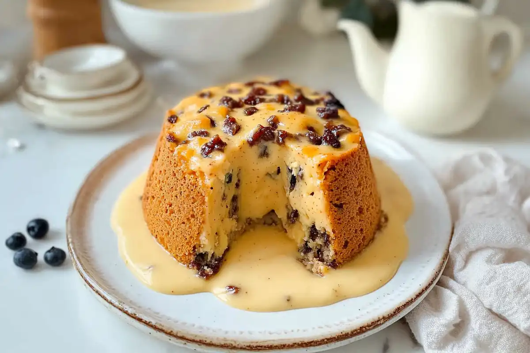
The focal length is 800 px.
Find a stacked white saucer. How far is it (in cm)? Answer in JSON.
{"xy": [85, 88], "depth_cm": 66.2}
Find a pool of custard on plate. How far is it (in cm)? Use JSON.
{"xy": [267, 257], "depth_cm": 51.3}
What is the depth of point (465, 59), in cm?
62.3
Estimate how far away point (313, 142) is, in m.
0.511
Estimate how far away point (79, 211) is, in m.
0.544
